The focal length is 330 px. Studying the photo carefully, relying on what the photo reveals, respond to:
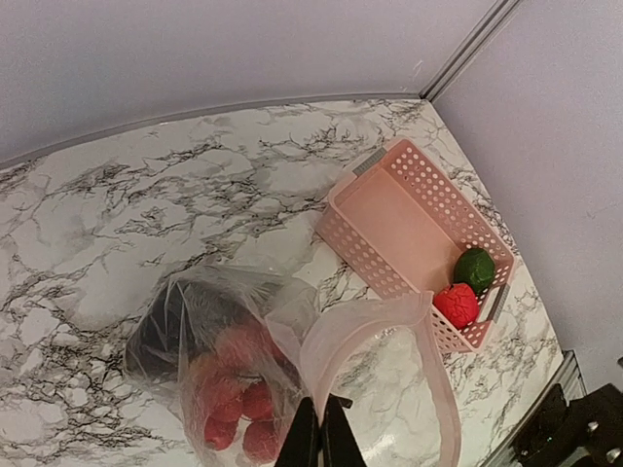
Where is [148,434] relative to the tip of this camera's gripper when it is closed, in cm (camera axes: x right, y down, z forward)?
(-18.8, 16.2, 19.4)

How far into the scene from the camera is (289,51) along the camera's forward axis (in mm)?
462

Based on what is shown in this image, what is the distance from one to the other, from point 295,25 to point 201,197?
28.8 cm

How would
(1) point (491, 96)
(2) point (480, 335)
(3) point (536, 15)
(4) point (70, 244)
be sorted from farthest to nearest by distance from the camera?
1. (1) point (491, 96)
2. (3) point (536, 15)
3. (2) point (480, 335)
4. (4) point (70, 244)

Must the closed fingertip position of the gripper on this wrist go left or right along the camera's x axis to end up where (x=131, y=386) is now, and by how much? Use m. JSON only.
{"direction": "left", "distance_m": 0.208}

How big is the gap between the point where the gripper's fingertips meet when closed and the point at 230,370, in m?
0.183

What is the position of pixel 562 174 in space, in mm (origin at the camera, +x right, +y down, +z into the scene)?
(499, -134, 534)

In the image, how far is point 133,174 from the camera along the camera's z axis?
1.305ft

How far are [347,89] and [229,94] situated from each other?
25.0 cm

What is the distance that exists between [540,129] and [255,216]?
589 millimetres

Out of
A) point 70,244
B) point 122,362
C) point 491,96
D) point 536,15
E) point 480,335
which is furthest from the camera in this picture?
point 491,96

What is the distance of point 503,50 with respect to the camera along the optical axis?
0.548m

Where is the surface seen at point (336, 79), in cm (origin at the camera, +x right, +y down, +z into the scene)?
(3.5, -30.7, 57.5)

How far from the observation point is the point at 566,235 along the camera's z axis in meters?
0.559

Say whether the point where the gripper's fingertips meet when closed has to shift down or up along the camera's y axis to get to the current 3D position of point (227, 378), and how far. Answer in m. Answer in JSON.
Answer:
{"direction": "down", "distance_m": 0.061}

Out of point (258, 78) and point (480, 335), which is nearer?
point (480, 335)

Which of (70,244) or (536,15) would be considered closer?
(70,244)

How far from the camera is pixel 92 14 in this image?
251 mm

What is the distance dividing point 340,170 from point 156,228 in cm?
29.7

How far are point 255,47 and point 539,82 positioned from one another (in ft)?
1.809

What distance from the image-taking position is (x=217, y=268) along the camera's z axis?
1.274ft

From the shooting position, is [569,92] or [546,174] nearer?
[569,92]

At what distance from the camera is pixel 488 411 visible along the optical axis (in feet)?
1.473

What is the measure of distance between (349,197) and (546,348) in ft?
1.745

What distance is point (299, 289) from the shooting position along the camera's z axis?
408 mm

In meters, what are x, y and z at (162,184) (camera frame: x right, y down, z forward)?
(-0.211, -0.076, 0.408)

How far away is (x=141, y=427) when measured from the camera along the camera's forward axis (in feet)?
0.943
